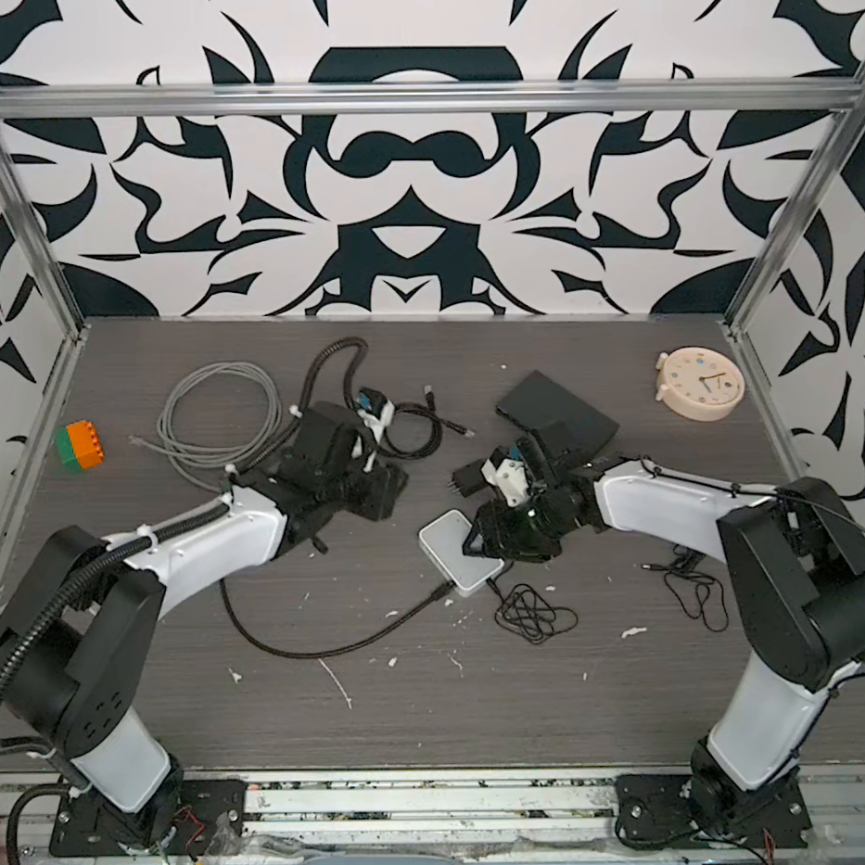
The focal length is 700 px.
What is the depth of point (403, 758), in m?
0.80
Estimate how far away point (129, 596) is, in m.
0.46
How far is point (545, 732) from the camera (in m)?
0.82
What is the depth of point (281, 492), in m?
0.67
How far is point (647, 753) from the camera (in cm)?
80.5
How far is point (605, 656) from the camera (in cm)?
87.2
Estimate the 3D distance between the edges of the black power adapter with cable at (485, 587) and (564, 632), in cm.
11.1
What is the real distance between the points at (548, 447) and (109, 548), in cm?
48.8
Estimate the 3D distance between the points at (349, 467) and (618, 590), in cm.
40.9
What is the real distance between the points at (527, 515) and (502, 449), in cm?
11.9
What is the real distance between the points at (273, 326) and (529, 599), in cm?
67.6
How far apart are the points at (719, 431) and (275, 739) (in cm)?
79.0
